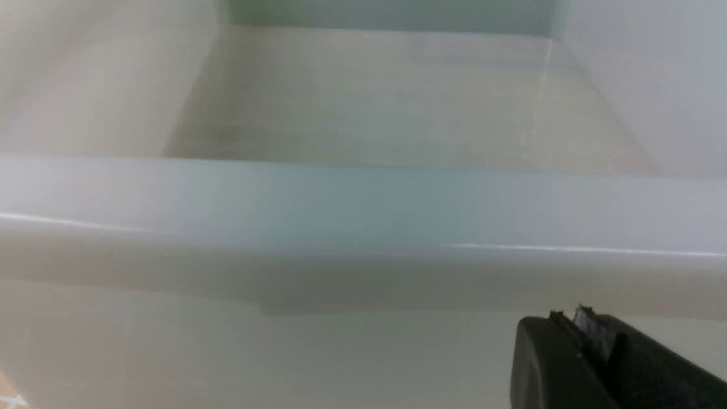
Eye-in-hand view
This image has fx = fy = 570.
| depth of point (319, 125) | 44 cm |
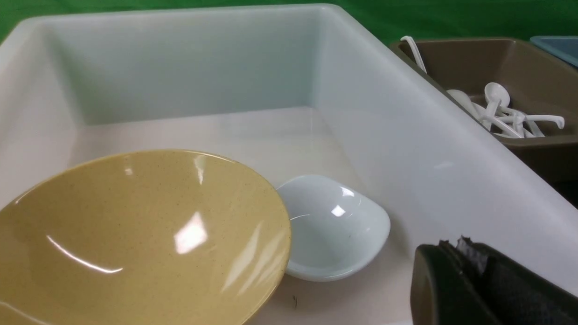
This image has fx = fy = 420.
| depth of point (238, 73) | 60 cm |
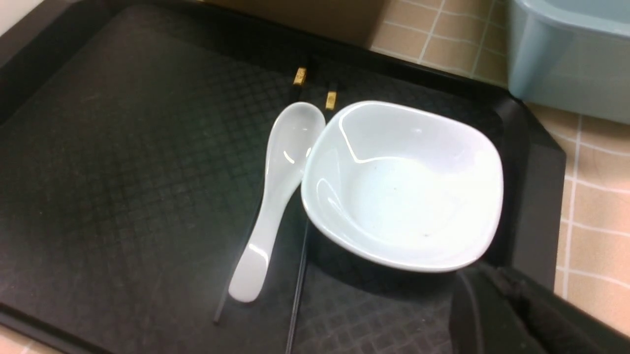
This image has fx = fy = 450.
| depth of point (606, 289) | 30 cm |
